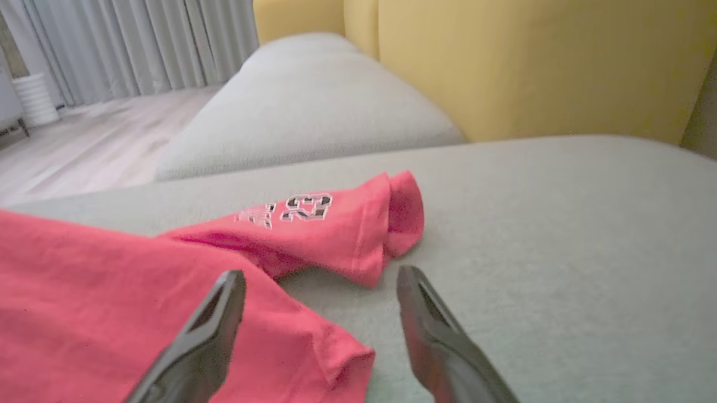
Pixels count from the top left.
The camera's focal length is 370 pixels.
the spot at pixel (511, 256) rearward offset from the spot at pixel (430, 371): 0.183m.
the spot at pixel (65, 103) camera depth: 3.409m.
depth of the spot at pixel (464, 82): 0.734m.
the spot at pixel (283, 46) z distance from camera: 1.975m.
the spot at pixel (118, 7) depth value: 3.198m.
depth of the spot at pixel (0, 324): 0.146m.
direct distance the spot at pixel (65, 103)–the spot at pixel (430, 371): 4.483m.
